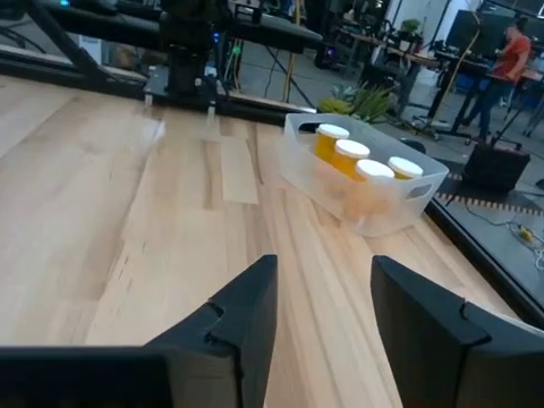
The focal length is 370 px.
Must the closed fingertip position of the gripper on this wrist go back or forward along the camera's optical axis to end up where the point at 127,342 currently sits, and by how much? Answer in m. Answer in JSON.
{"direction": "forward", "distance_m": 0.135}

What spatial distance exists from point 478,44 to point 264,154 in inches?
168.73

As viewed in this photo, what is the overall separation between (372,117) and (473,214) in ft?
8.52

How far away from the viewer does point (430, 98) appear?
14.834 feet

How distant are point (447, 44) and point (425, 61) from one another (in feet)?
0.92

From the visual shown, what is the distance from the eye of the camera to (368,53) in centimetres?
436.0

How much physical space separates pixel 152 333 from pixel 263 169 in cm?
31.1

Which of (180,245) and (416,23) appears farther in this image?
(416,23)

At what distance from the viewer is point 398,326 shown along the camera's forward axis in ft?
0.28

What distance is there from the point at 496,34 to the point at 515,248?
2552mm

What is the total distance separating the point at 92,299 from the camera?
0.876 ft

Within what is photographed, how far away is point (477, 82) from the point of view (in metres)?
4.27

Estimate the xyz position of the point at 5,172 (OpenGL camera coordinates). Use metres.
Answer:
(-0.262, 0.031, -0.378)

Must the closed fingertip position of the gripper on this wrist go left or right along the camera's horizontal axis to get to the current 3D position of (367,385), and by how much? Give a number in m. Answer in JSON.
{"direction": "right", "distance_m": 0.049}

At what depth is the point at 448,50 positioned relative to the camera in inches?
157.84

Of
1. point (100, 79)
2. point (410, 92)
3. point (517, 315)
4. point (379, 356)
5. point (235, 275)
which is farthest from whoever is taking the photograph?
point (410, 92)

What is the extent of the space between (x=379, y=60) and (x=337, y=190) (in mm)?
4458

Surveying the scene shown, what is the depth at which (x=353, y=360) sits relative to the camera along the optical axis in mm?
267

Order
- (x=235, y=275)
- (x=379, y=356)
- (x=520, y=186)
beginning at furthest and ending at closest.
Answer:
1. (x=520, y=186)
2. (x=235, y=275)
3. (x=379, y=356)

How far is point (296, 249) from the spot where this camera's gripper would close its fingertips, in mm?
268

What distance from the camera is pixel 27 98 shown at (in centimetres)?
55.0

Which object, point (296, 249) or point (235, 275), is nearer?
point (235, 275)

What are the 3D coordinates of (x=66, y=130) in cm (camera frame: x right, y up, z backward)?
(-26.3, 9.4, -48.9)

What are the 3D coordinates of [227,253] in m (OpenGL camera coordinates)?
(-0.041, -0.046, -0.345)

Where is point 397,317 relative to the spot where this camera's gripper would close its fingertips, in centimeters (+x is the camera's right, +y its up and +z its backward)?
(1.2, -0.8, 2.4)

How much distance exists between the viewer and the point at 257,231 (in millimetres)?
386

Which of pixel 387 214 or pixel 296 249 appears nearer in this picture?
pixel 296 249
